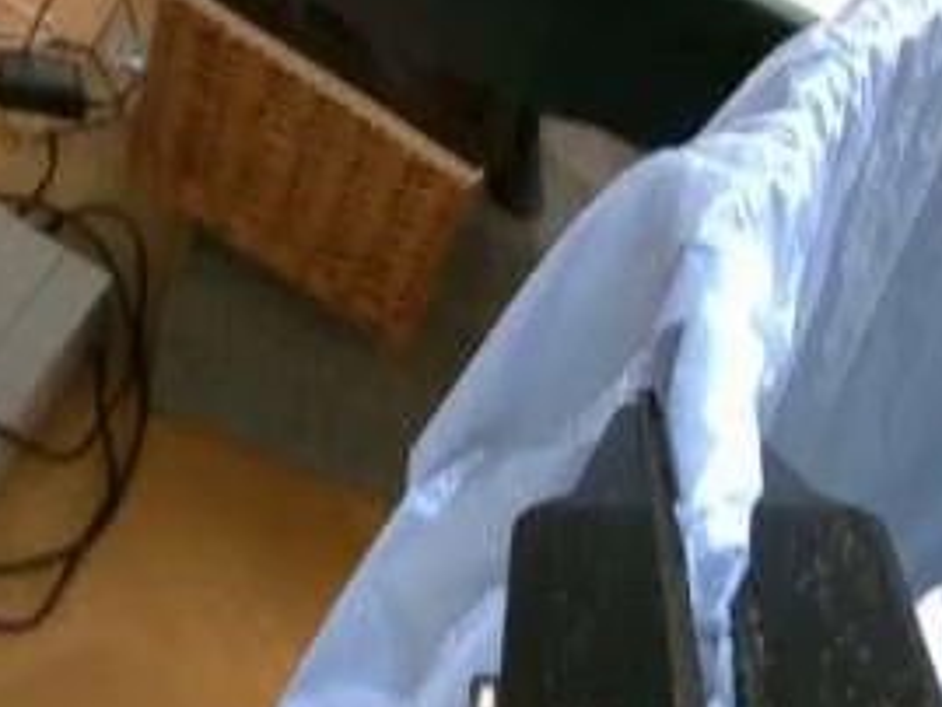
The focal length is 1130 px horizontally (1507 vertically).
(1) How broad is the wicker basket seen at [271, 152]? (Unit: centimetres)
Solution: I'd say 17.2 centimetres.
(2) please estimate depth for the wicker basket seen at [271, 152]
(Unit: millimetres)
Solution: 1014 millimetres.
